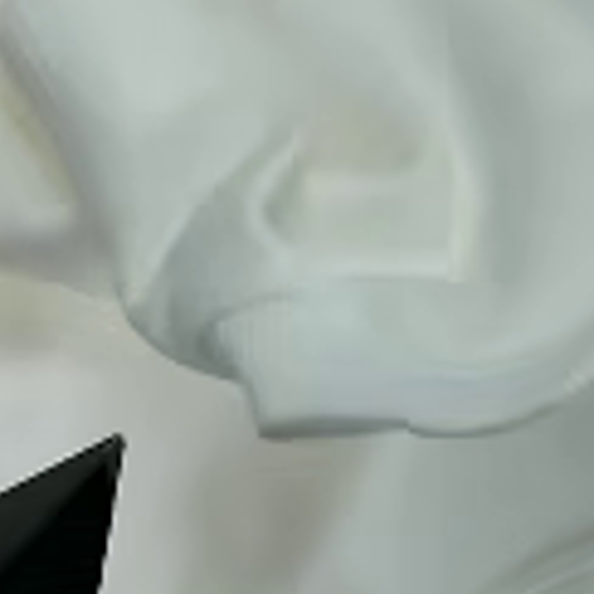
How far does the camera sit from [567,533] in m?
0.35

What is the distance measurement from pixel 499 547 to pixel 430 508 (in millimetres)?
24

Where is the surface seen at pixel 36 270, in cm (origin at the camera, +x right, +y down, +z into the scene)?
(-7.3, -0.8, 33.1)

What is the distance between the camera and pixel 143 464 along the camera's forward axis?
331 mm

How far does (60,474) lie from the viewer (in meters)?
0.11

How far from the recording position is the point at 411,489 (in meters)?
0.35

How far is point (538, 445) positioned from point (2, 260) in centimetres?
16.7

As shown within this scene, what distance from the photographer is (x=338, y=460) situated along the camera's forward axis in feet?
1.12

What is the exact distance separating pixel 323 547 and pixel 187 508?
4.1 cm

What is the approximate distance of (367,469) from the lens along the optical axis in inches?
13.56

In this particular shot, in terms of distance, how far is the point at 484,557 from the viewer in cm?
34.7

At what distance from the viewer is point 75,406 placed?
0.33 metres

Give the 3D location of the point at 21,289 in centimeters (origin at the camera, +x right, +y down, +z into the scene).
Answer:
(-7.8, -0.2, 33.5)

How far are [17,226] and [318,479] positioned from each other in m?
0.11

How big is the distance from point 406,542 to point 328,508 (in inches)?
1.01

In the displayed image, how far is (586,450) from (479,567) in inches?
1.93

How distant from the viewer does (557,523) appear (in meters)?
0.35

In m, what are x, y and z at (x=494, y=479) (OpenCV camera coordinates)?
(0.060, 0.055, 0.351)
